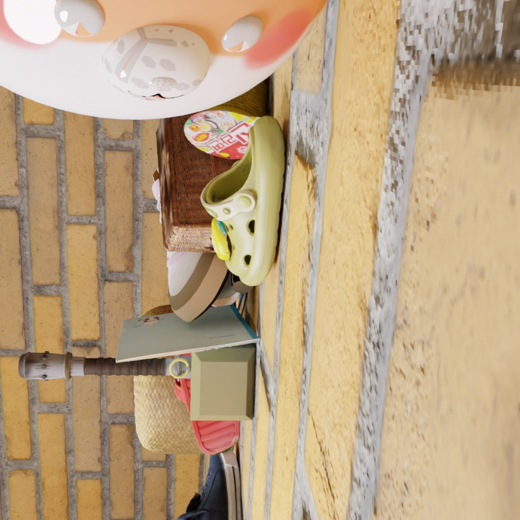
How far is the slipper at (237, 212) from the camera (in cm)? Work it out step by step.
Opposite edges: (265, 116), (246, 286)
True size across the view ≈ 17.5 cm
Size in pixels = √((265 − 246)² + (286 − 116)²) = 171 px
Focal length ≈ 660 px
Depth = focal length × true size ÷ size in pixels = 660 × 17.5 ÷ 171 = 67.5 cm
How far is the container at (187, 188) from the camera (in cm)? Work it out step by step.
Opposite edges: (188, 115), (194, 251)
True size across the view ≈ 17.8 cm
Size in pixels = √((194 − 188)² + (251 − 115)²) = 136 px
Depth = focal length × true size ÷ size in pixels = 660 × 17.8 ÷ 136 = 86.4 cm
